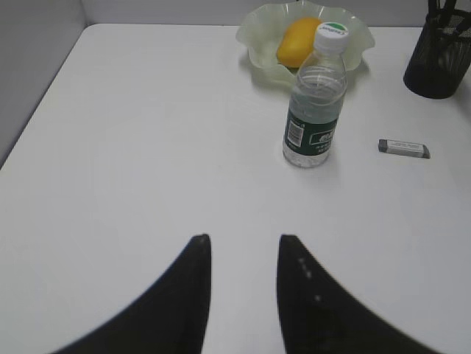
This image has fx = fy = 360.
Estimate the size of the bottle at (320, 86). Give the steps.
True size ~ 17.0 cm
Edge pixels: (298, 165), (338, 23)
Size in pixels = sqrt((338 - 298)**2 + (165 - 23)**2) = 148 px
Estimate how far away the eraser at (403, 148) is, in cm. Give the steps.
True size ~ 6.3 cm
Edge pixels: (378, 145), (429, 152)
Size in pixels = sqrt((429 - 378)**2 + (152 - 145)**2) = 51 px
Depth = focal length * true size / size in pixels = 360 * 6.3 / 51 = 44.5 cm
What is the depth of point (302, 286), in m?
0.09
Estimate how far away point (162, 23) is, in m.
0.69
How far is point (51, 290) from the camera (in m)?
0.35
